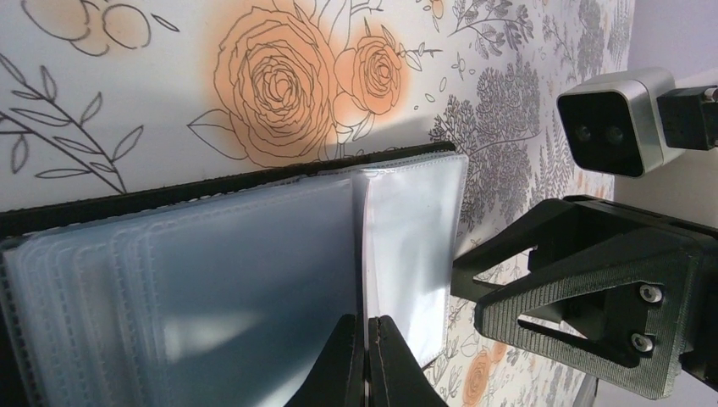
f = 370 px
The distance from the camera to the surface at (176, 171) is 8 centimeters.
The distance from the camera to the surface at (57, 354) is 6 centimeters.
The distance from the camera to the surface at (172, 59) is 8 centimeters.
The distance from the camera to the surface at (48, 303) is 6 centimeters.
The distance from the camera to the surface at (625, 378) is 15 centimeters.
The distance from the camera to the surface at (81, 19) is 6 centimeters.
